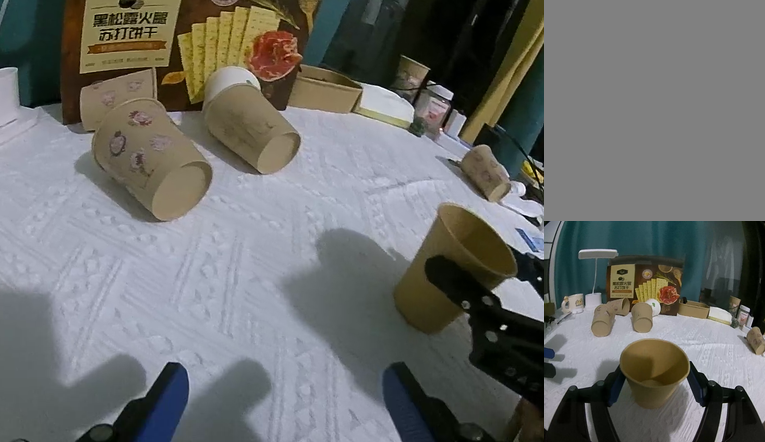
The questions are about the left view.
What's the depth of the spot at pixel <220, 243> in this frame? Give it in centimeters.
23.2
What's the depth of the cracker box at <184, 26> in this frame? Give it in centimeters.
33.1
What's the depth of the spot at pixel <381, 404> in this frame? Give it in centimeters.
15.9
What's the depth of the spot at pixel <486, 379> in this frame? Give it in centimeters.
18.9
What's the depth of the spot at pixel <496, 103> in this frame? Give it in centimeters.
87.9
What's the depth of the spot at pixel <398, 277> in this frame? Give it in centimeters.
25.4
